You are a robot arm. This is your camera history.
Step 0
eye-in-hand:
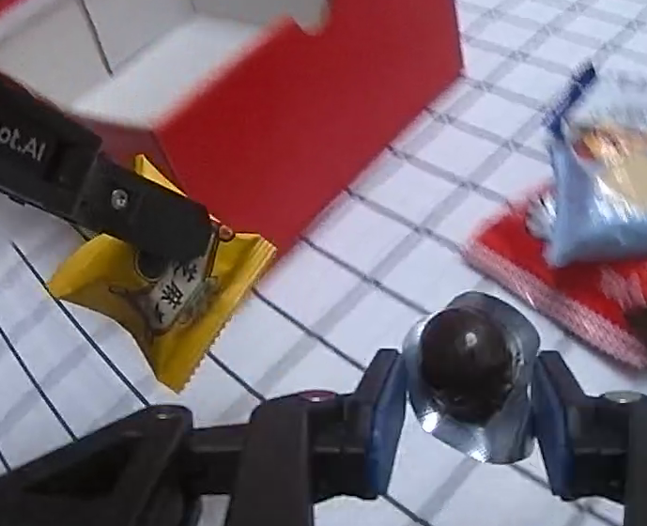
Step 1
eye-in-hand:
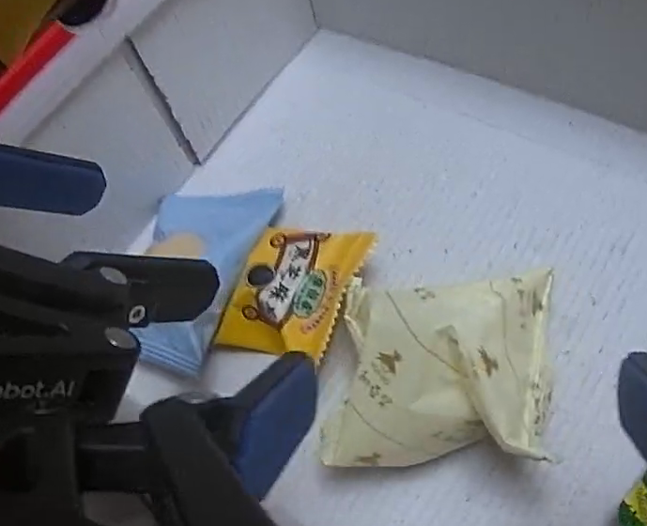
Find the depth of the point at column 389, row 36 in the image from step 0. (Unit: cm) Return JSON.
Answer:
{"value_cm": 34.8}
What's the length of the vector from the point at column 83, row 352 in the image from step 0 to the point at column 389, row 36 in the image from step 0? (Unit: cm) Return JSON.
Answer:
{"value_cm": 22.6}
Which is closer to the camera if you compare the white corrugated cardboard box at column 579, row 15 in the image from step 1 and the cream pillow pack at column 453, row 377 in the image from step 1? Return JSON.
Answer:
{"value": "cream pillow pack"}
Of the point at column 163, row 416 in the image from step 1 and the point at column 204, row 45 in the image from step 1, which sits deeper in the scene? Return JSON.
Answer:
{"value": "point at column 204, row 45 in the image from step 1"}
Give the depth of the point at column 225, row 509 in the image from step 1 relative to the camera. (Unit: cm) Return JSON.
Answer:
{"value_cm": 7.1}
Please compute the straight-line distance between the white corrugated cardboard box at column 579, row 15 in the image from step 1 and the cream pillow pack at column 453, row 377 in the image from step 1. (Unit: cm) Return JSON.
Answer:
{"value_cm": 14.2}
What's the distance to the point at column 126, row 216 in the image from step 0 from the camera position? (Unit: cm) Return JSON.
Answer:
{"value_cm": 14.2}
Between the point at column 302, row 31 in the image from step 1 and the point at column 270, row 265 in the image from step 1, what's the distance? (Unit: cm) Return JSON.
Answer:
{"value_cm": 14.0}
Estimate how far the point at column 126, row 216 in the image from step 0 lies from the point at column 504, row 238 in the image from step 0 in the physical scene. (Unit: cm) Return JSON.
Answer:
{"value_cm": 20.3}
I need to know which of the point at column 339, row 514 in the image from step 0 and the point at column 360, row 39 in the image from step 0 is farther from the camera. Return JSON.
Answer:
{"value": "point at column 360, row 39 in the image from step 0"}
